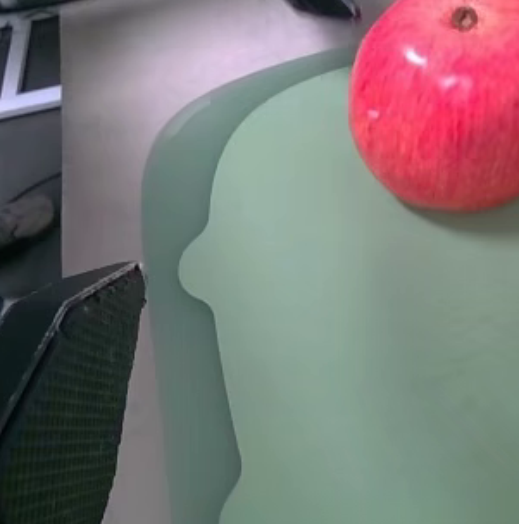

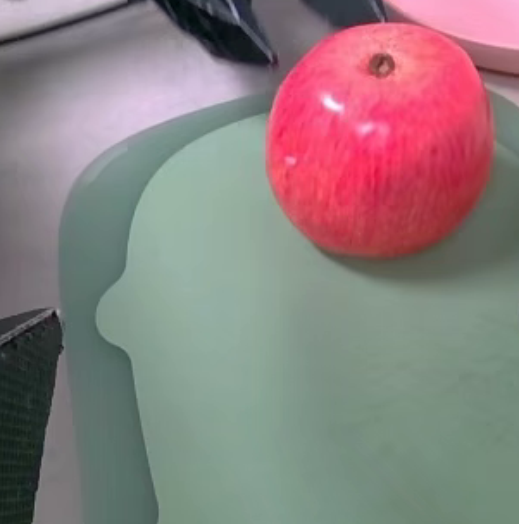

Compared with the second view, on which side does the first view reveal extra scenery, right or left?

left

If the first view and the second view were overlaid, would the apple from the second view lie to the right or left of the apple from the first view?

left

